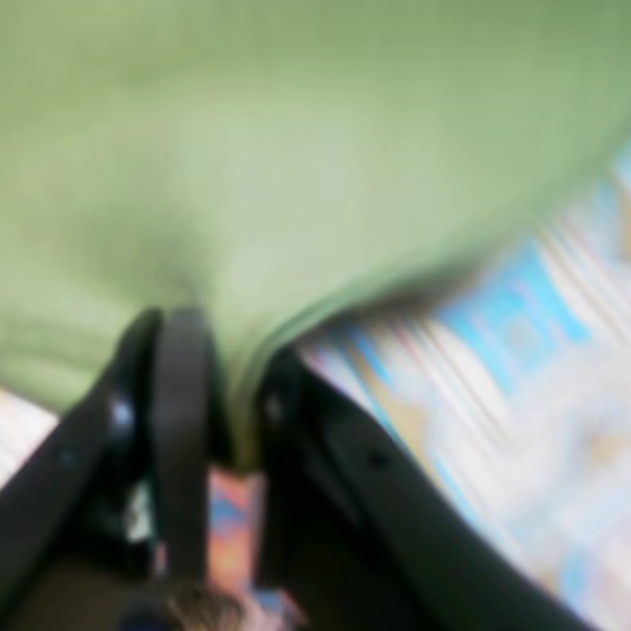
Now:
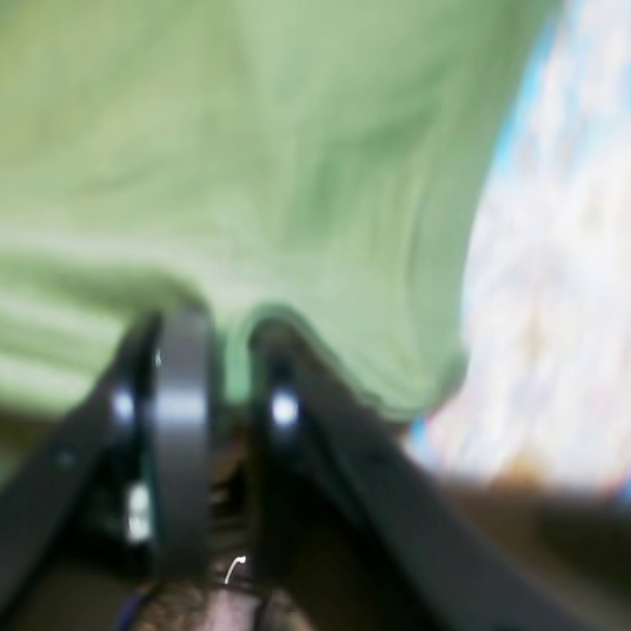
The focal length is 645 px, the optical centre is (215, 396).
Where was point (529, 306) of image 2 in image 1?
out of view
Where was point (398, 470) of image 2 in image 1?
on the gripper
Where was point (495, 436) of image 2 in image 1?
out of view
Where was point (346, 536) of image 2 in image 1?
on the gripper
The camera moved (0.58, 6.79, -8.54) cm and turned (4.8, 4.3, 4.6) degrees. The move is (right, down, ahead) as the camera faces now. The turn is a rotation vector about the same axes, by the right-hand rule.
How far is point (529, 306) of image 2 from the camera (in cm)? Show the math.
Match in image 1: out of view, so can't triangulate
Depth: about 24.3 cm
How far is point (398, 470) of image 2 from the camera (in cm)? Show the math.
Match in image 1: it moves with the camera, so can't triangulate
Depth: about 8.1 cm
